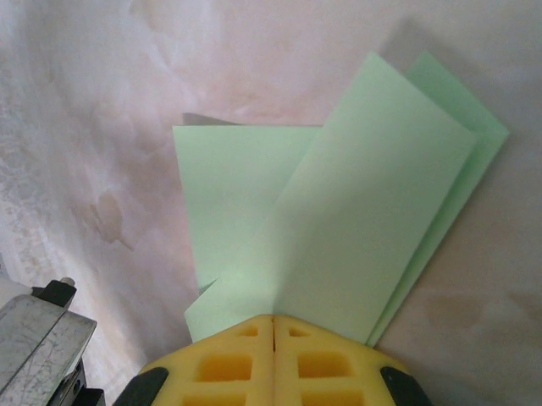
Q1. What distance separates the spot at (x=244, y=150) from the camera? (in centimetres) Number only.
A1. 8.3

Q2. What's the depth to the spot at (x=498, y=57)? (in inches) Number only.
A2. 1.8

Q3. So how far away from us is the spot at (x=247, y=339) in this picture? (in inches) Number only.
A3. 3.0

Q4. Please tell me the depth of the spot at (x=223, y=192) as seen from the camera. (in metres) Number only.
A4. 0.093

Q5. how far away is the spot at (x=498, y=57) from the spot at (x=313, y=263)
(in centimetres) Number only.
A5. 5.1

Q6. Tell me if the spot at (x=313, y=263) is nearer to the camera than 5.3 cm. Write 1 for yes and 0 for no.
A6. 0

